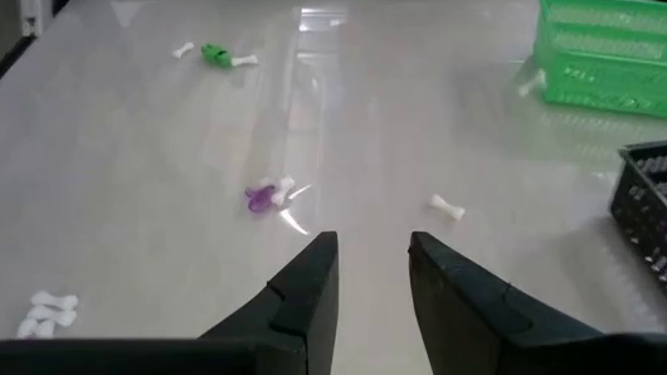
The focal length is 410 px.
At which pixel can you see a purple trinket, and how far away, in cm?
[259,198], 28.8 cm

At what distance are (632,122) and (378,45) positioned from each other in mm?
244

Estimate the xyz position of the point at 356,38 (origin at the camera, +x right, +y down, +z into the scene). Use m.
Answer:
(0.025, -0.159, 0.434)

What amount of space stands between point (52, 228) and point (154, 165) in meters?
0.08

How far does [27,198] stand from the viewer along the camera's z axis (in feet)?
0.96

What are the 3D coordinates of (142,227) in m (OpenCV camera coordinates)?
(-0.127, 0.026, 0.275)

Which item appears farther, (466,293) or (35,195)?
(35,195)

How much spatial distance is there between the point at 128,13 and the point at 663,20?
55.6cm

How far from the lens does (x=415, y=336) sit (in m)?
0.23

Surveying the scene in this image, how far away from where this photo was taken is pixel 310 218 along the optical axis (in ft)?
0.92

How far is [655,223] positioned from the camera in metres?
0.23

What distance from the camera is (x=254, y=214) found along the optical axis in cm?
28.2

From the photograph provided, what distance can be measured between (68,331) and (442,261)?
0.757 ft

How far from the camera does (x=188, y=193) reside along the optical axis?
294mm

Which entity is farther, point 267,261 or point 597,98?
point 597,98

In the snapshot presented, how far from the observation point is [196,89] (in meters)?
0.37

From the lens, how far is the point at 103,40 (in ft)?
1.41

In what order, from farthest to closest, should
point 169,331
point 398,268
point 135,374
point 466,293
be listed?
point 398,268 → point 169,331 → point 466,293 → point 135,374

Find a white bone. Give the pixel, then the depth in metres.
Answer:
(449, 208), 0.282 metres
